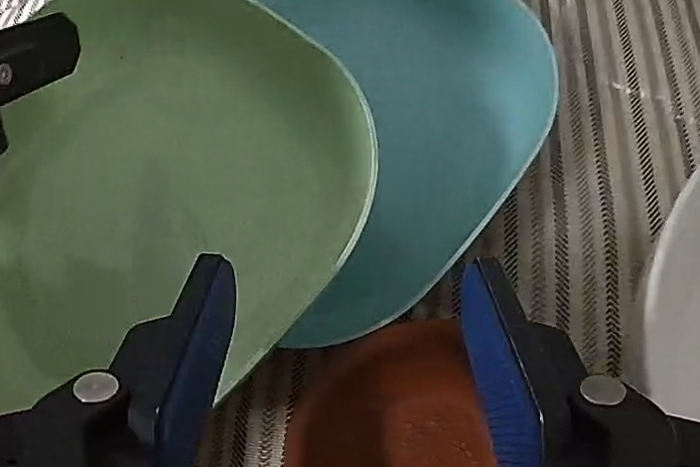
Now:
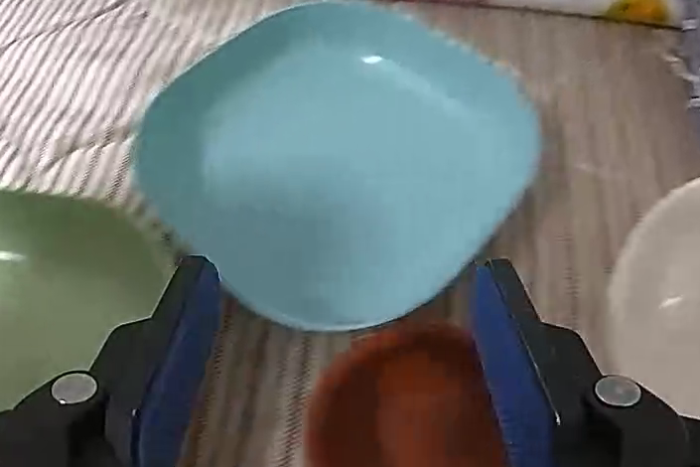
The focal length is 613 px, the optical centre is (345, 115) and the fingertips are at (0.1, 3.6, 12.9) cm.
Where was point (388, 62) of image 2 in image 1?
out of view
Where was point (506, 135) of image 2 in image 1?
[523, 62]
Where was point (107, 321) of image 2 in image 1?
[125, 319]
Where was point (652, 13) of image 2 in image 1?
out of view
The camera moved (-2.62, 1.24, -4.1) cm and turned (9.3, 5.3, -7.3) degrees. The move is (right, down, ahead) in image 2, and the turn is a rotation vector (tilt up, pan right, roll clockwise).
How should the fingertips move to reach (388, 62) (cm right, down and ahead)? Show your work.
Match in image 1: out of view, so can't triangulate
Depth by eye ≈ 27.7 cm
Right of the camera = (x - centre x) · depth / focal length = (388 - 345) · 27.7 / 613 = 1.9 cm
Down from the camera = (y - centre y) · depth / focal length = (62 - 115) · 27.7 / 613 = -2.4 cm
From the fingertips = (right, down, depth) - fingertips = (1.9, -2.4, 27.7) - (0.1, 3.6, 12.9) = (1.8, -6.0, 14.8) cm
Between the fingers? no
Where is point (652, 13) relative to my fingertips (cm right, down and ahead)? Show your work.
Match in image 1: out of view, so can't triangulate
Depth by eye ≈ 30.0 cm
Right of the camera ≈ 16.7 cm
Down from the camera ≈ -5.6 cm
From the fingertips = (right, down, depth) - fingertips = (16.7, -5.6, 30.0) - (0.1, 3.6, 12.9) = (16.6, -9.2, 17.1) cm
Between the fingers? no
